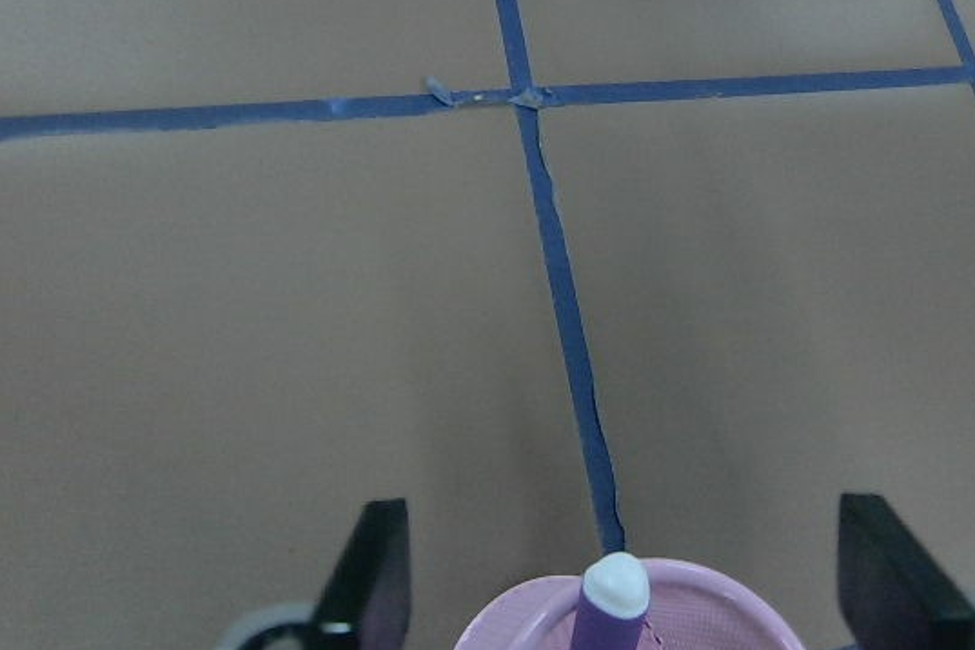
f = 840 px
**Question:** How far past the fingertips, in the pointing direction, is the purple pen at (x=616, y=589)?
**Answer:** 26 millimeters

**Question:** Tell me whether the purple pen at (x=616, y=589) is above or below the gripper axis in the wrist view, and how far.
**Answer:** Down: 28 millimeters

